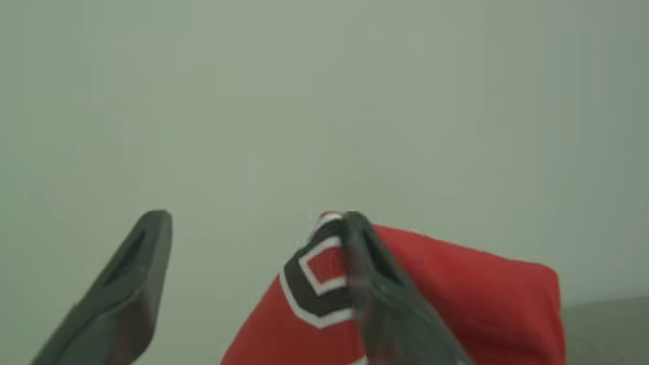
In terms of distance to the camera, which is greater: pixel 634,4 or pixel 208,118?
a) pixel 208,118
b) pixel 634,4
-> b
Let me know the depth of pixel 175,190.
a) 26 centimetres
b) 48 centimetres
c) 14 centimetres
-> b
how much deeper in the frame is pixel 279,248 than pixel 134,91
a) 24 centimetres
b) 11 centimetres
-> b
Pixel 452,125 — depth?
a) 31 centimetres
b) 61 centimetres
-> b
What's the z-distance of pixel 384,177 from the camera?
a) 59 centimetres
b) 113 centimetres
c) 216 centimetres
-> a
